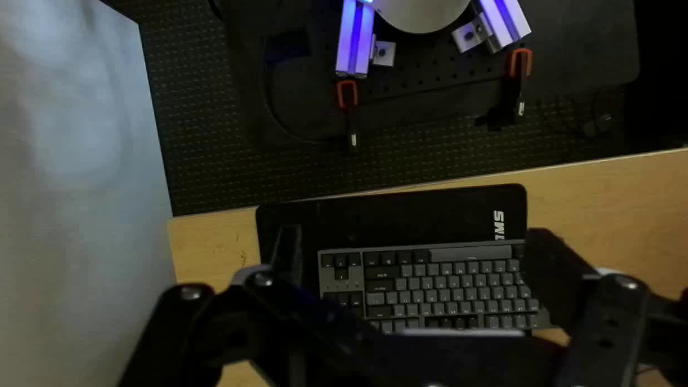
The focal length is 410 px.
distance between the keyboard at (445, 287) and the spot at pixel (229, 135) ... 42 in
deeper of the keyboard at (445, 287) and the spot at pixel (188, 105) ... the spot at pixel (188, 105)
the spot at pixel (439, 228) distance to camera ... 25 in
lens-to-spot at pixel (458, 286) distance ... 24 in
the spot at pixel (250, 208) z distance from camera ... 25 in
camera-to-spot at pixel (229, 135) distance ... 57 in
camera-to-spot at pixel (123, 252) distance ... 44 in
